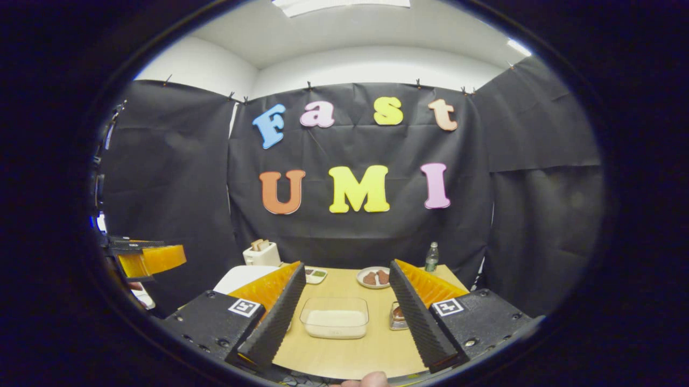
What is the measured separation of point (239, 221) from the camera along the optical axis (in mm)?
1068

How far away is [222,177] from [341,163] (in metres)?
0.824

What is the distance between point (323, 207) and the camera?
1064 millimetres

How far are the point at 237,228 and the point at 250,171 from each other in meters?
0.481

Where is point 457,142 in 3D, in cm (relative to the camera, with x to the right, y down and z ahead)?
(78.5, -43.8, 97.6)

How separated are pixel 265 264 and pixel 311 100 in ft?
4.163

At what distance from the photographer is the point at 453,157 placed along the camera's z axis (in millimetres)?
976

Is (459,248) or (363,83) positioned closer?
(459,248)

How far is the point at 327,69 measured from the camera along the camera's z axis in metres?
1.357

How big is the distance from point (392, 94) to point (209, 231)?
1.721 metres

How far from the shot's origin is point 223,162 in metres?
0.958

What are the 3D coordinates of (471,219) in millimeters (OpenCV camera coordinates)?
(848, 172, 943)

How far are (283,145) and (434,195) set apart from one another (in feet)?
3.463

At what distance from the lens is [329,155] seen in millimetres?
1076

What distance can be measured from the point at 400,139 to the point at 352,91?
0.554 m

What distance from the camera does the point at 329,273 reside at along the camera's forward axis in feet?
2.852

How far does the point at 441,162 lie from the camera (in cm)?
99.7

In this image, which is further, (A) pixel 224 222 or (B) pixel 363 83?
(B) pixel 363 83

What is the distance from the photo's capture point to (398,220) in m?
1.008

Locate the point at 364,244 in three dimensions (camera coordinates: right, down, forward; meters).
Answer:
(0.112, 0.326, 1.018)
